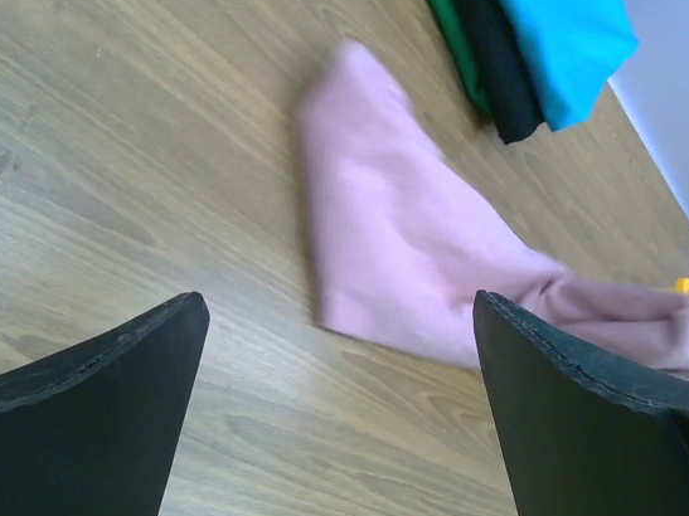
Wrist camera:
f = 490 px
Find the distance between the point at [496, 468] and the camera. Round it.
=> I'd say 0.45 metres.
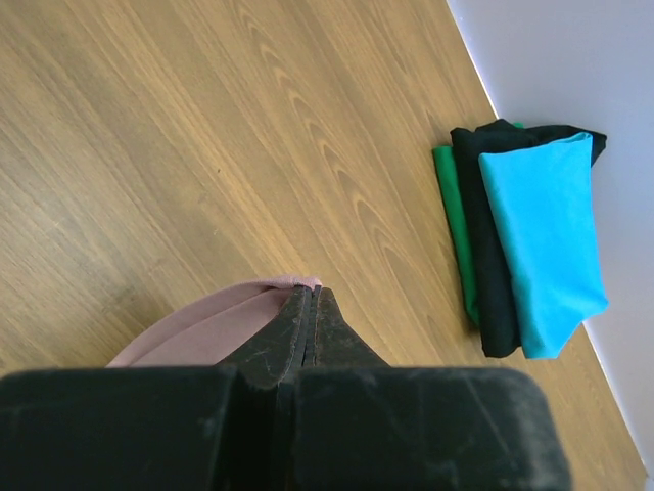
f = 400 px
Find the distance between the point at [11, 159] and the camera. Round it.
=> I'd say 0.23 metres.
